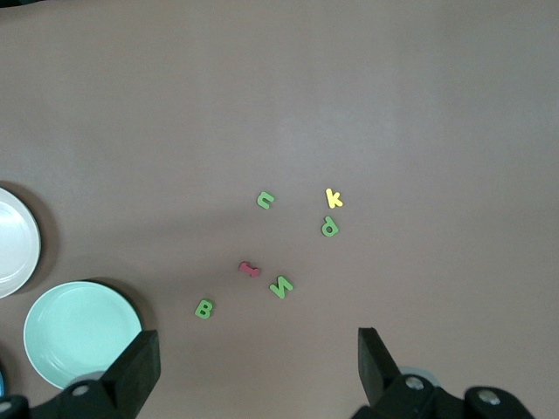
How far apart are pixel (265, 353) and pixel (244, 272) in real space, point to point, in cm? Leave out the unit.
15.3
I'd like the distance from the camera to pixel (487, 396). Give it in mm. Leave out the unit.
94
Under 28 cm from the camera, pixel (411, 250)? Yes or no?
No.
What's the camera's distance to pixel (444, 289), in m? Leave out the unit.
0.591
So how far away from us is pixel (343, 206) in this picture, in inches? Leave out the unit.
22.6
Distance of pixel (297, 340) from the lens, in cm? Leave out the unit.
59.8
